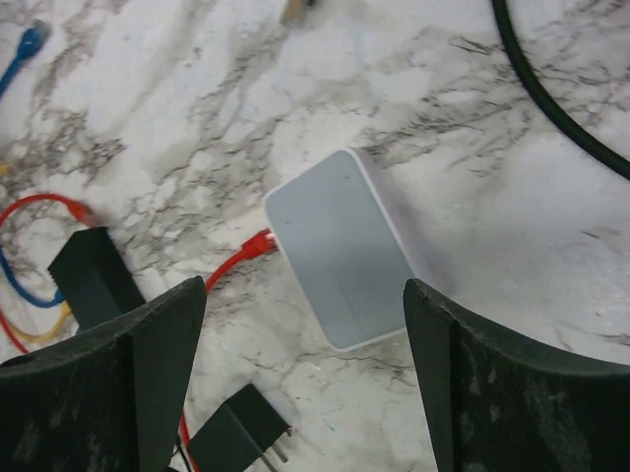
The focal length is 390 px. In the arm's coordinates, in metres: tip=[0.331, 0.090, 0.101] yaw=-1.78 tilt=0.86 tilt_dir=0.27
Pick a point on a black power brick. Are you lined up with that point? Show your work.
Black power brick: pixel (91, 274)
Where the gripper would land if it went straight down: (365, 260)
Offset right in the picture ≈ -0.243 m
Offset up in the picture ≈ -0.030 m
Picture right, in the arm's axes = (cos(yaw), sin(yaw)) = (cos(-1.78), sin(-1.78)) = (-0.208, -0.978)
Picture up, in the arm's axes = (-sin(yaw), cos(yaw)) = (0.978, -0.208)
Move = offset right · picture right + offset up · picture up = -0.243 · (-0.208, -0.978) + (-0.030) · (0.978, -0.208) = (0.021, 0.244) m
Target = tip + move = (0.331, 0.090) + (0.021, 0.244) = (0.352, 0.334) m
Distance to move = √(0.021² + 0.244²) = 0.245 m
Lined up (within 0.02 m)? 0.245 ≥ 0.02, so no
